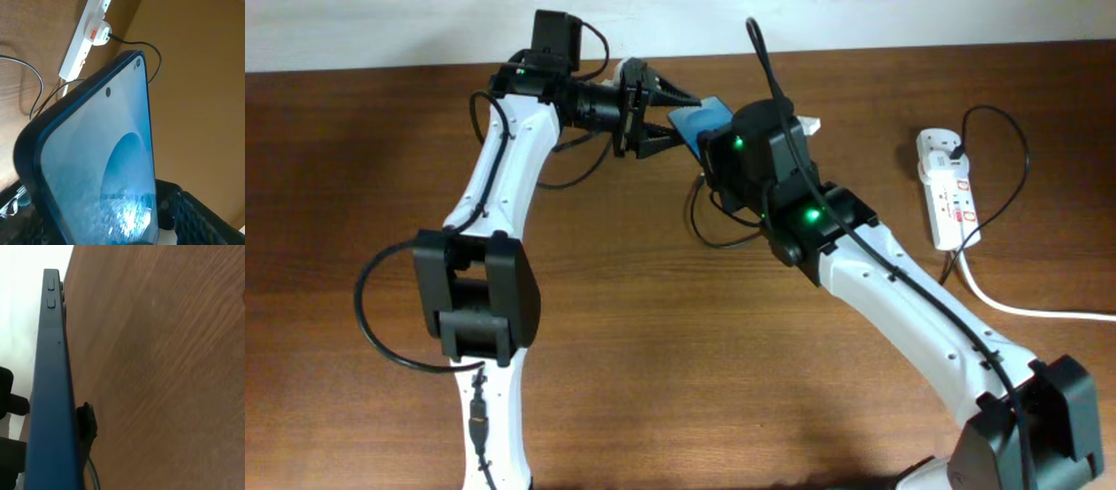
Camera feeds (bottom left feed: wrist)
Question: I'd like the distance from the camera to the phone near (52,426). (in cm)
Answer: About 7.8 cm from the camera.

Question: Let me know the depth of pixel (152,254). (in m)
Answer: I'd say 0.336 m.

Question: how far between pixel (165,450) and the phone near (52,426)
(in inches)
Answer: The distance is about 12.7 in.

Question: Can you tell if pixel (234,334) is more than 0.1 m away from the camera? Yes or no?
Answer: Yes.

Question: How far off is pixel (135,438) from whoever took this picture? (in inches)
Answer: Maybe 16.4 in.

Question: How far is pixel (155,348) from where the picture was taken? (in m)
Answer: It's 0.359 m away.

